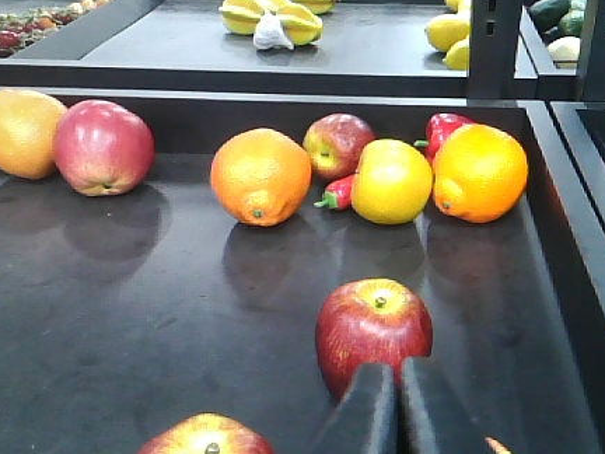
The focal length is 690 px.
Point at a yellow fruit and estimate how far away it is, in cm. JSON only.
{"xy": [392, 182], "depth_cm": 63.5}
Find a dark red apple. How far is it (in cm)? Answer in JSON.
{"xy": [371, 320], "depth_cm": 42.3}
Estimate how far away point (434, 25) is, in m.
1.188
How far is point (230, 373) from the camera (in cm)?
49.2
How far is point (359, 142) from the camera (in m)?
0.725
